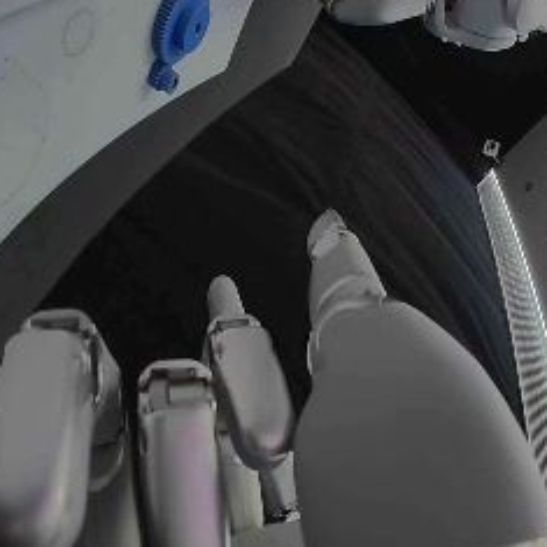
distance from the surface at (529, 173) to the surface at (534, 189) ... 21.3 cm.
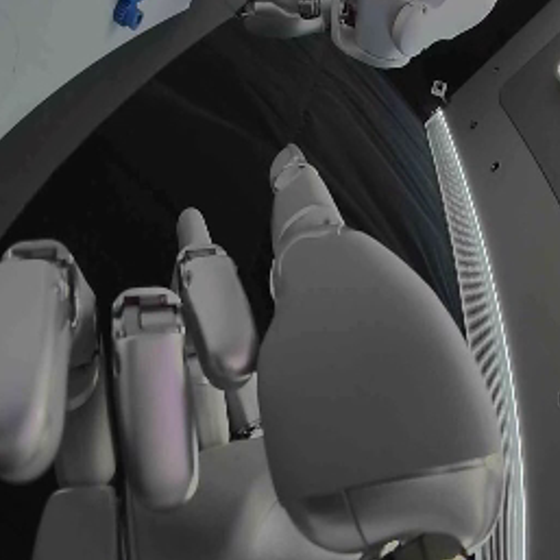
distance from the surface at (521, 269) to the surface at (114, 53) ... 194.6 cm.
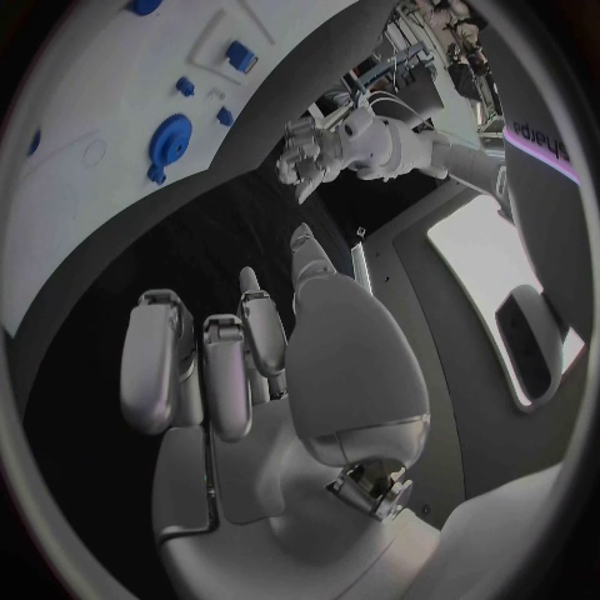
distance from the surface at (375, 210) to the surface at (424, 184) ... 102.1 cm.
